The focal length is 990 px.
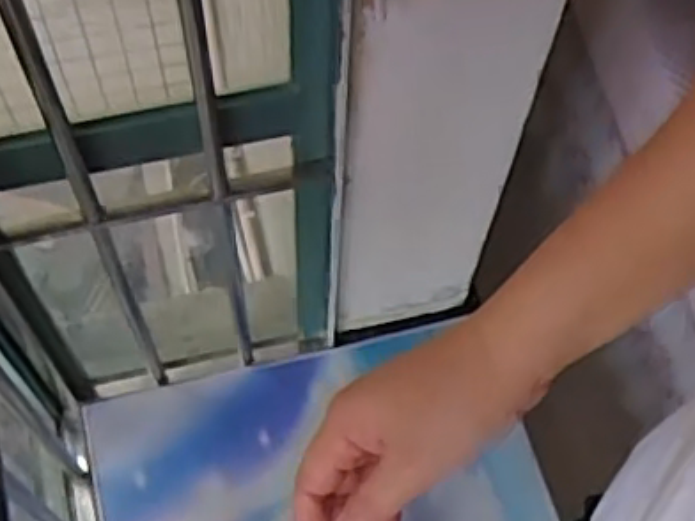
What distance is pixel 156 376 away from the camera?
1.429 metres

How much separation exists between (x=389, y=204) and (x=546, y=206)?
629 mm

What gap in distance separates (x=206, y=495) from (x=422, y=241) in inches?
18.45

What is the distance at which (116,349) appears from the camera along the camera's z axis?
56.29 inches

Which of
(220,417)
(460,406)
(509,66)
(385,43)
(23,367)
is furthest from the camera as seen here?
(220,417)

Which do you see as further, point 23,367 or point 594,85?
point 594,85

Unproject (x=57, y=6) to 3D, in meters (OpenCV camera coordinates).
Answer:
(-0.694, -0.608, 2.413)

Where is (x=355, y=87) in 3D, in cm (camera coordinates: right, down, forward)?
(0.8, -16.7, 96.8)

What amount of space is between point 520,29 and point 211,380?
0.715m

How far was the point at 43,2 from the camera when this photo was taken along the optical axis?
7.883 ft

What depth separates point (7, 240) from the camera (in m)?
1.039

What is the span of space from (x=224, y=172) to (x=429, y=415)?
0.629 meters

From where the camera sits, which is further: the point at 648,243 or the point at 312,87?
the point at 312,87

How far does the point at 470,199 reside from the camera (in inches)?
48.47

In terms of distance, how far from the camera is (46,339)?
1300 mm

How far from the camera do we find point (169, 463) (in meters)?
1.385

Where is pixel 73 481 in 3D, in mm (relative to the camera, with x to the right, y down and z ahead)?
(-366, 296, 1331)

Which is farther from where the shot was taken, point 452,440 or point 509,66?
point 509,66

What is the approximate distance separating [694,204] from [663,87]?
1418 millimetres

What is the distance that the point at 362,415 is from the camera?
442 millimetres

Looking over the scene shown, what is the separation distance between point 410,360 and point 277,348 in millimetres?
1028

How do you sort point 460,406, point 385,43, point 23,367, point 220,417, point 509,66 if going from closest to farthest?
point 460,406 < point 385,43 < point 509,66 < point 23,367 < point 220,417

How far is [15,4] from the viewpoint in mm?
756
